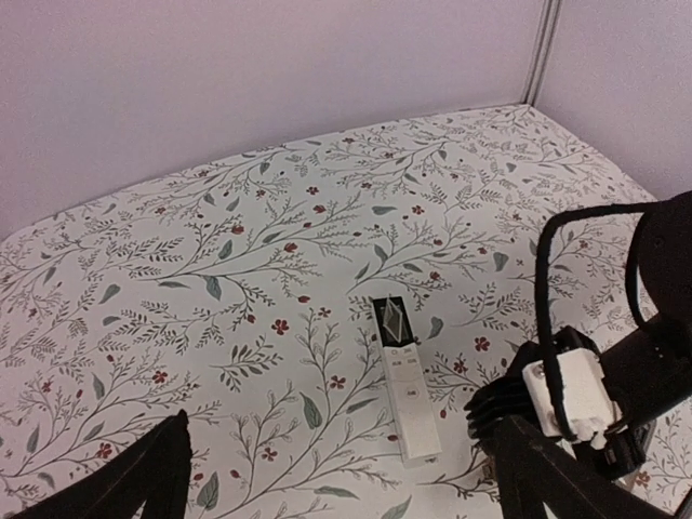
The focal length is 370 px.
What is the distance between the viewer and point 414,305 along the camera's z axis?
0.37 m

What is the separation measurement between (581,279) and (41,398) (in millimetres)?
630

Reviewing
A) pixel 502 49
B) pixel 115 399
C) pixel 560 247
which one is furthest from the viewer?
pixel 502 49

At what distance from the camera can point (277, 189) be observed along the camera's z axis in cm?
49.4

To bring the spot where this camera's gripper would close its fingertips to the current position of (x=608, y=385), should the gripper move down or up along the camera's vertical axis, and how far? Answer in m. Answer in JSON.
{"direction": "down", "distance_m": 0.022}

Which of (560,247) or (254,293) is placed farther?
(560,247)

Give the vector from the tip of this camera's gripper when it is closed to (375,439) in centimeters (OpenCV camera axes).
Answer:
(2.7, 10.0, 18.3)

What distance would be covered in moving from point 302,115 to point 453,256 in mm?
341

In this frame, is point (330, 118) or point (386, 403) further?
point (330, 118)

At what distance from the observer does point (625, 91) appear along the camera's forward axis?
22.01 inches

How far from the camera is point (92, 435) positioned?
0.26 m

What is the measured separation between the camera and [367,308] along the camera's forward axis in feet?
1.20

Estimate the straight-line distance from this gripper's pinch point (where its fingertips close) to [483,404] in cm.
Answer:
8.7

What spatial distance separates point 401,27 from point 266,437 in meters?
0.61

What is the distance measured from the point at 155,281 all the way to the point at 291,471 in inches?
10.05

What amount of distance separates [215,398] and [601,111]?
878 mm

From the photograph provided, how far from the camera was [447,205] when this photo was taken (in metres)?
0.48

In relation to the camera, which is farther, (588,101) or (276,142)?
(588,101)

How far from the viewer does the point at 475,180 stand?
0.52 meters

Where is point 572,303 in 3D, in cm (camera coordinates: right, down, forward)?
(26.8, 5.7, 37.1)

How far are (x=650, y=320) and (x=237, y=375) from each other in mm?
320

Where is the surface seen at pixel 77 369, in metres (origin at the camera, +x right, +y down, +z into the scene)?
(-0.272, 0.118, 0.299)

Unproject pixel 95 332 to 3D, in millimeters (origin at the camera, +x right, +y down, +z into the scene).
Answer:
(-266, 84, 330)

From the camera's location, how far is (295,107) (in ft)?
1.83

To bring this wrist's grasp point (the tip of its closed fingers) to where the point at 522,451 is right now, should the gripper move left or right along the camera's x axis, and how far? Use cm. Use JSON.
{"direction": "right", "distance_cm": 4.5}

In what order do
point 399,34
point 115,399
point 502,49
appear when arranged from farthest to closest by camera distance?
point 502,49
point 399,34
point 115,399

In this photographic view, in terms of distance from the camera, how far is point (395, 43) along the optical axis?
21.73 inches
